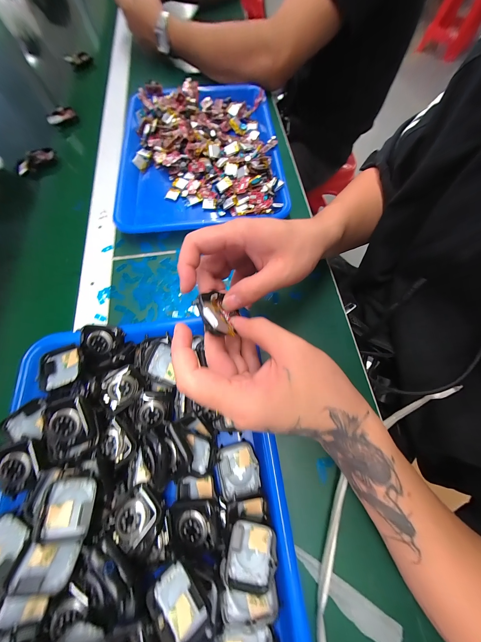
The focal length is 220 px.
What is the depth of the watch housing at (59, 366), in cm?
21.8
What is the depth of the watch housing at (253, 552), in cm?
17.6
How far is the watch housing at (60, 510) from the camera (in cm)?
17.2
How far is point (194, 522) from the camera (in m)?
0.180
